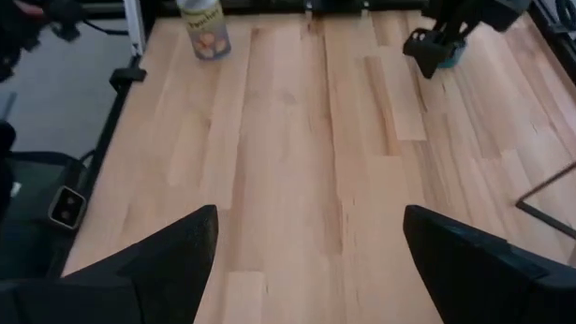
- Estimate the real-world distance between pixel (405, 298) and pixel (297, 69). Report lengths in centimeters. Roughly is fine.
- 38 cm.
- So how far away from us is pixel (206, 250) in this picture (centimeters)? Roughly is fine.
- 9 cm.
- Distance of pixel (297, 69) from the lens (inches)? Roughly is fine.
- 21 in.
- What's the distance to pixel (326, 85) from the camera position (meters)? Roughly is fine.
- 0.50 m.
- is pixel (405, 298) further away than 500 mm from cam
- No.
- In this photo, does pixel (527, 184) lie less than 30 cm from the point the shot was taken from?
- No.
